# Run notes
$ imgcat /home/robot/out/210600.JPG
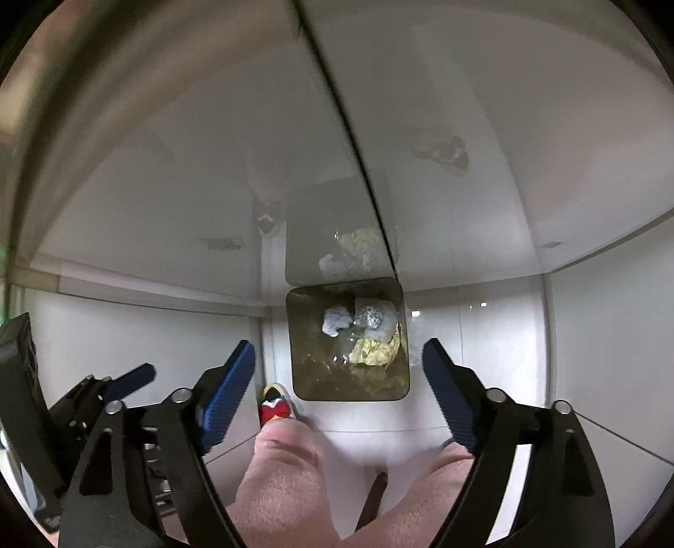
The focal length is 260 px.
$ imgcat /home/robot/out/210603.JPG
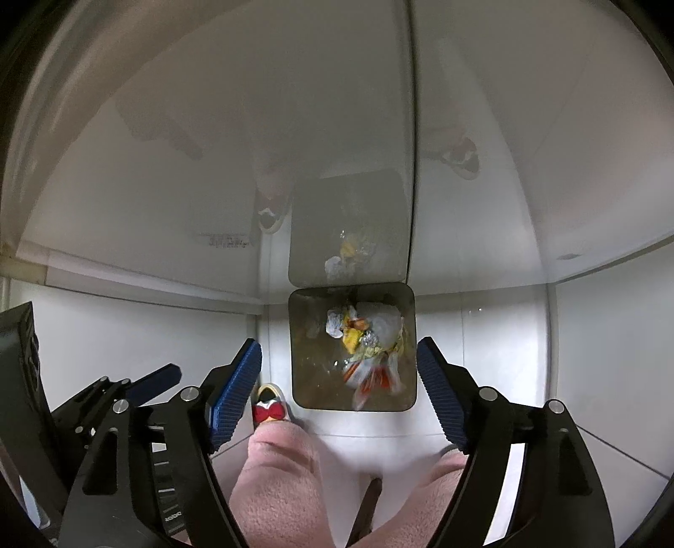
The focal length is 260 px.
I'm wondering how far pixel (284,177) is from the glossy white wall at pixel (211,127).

That's roughly 40 millimetres.

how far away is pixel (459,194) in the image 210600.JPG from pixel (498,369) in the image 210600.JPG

approx 668 millimetres

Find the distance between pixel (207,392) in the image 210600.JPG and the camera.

72 millimetres from the camera.

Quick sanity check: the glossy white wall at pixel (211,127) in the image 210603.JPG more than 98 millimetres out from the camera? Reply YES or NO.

NO

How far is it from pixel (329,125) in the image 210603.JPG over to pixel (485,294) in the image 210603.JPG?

Around 695 millimetres, point to point.

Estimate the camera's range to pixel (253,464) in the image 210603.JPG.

Around 437 millimetres.

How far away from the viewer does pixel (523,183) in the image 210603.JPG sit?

96 millimetres or so.

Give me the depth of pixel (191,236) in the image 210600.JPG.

Roughly 176 millimetres from the viewpoint.

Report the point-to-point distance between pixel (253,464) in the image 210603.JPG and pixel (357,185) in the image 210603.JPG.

Looks like 588 millimetres.

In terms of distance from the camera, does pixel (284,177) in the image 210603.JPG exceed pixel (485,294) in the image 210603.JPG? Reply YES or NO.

NO

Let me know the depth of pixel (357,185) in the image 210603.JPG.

Around 110 millimetres.

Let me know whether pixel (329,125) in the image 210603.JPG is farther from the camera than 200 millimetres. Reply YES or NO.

NO

